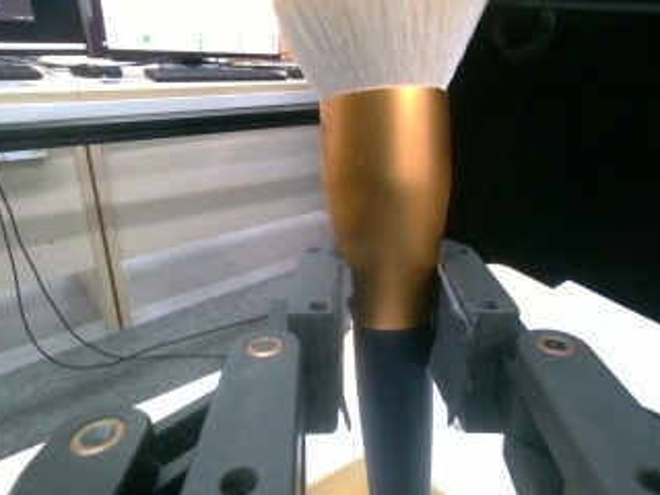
Query: Tell me: the spot at [188, 155] or the spot at [194, 260], which is nearer the camera?
Result: the spot at [188, 155]
Query: How far off is the spot at [188, 155] from the spot at [95, 318], in m?
Result: 0.62 metres
Query: Which is closest to the camera between the spot at [95, 318] and the spot at [182, 256]?
Result: the spot at [95, 318]
Query: how far is the spot at [194, 260] from the spot at [483, 211] in real life
In m, please.
Result: 1.07 metres
Query: Can you tell how much farther the camera is from the spot at [232, 256] than from the spot at [483, 211], in m?
Result: 0.44 metres
Query: Find the distance between the spot at [250, 207] and the camera. In m, please.
Result: 1.55 metres
Query: Roughly how far is the spot at [232, 256] from the spot at [250, 207] in the actual scene, in m?
Result: 0.33 metres
